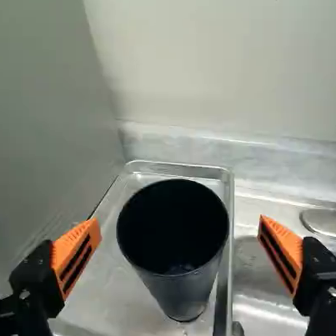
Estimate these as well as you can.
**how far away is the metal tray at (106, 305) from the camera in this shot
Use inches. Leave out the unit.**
10.2

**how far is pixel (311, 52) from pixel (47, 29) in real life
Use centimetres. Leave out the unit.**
33.6

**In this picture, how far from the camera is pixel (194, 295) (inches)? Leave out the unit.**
6.3

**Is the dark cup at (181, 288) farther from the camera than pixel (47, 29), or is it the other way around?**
pixel (47, 29)

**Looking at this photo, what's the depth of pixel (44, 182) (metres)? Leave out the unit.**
0.247

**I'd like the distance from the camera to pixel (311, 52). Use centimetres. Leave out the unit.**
27.7

